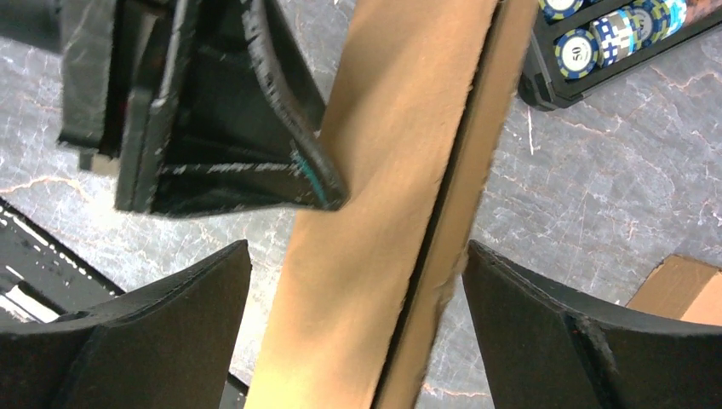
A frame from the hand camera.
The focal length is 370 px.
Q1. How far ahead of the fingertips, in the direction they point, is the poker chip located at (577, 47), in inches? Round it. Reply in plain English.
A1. The gripper's remaining advance to be level with the poker chip located at (577, 47) is 9 in.

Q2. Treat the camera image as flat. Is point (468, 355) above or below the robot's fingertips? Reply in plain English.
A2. In the camera image, point (468, 355) is below the robot's fingertips.

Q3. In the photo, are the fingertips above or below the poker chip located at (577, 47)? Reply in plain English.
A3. In the photo, the fingertips are below the poker chip located at (577, 47).

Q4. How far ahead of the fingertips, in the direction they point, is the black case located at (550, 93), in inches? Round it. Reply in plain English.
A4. The gripper's remaining advance to be level with the black case located at (550, 93) is 7 in.

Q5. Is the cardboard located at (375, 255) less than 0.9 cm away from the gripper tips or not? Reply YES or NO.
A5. NO

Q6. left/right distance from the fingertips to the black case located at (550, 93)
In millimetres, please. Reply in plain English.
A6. The side-to-side move that centers the gripper on the black case located at (550, 93) is 162 mm to the right.

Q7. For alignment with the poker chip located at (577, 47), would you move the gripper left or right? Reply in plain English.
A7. Compared with the jaws, the poker chip located at (577, 47) is off to the right.

